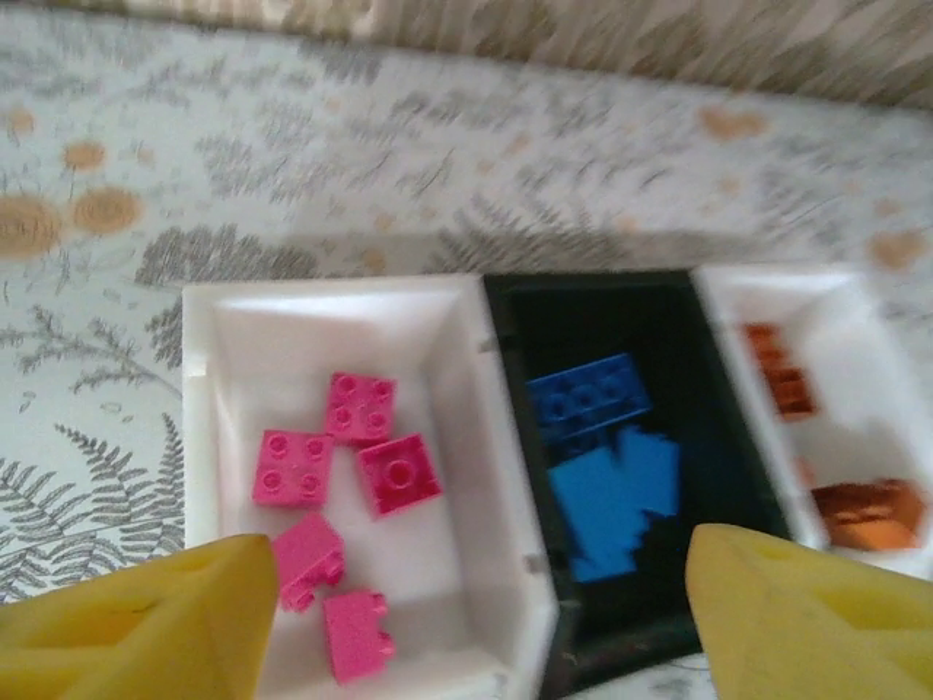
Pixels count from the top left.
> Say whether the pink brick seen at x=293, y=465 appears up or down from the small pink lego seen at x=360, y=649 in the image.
Up.
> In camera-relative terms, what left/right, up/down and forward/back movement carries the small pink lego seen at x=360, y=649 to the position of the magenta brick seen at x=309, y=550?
Left: 2.3 centimetres, up: 3.5 centimetres, forward: 1.1 centimetres.
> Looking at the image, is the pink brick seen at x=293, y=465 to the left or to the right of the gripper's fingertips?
Left.
